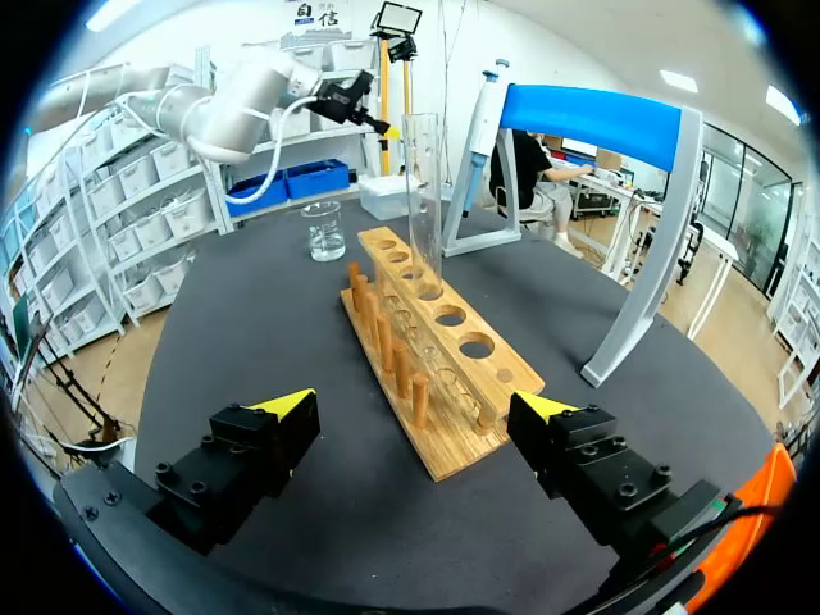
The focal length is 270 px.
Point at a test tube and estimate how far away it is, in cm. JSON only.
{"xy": [423, 165], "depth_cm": 13.6}
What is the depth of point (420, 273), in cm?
18.3
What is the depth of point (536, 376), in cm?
13.5
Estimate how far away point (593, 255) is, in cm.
203.6
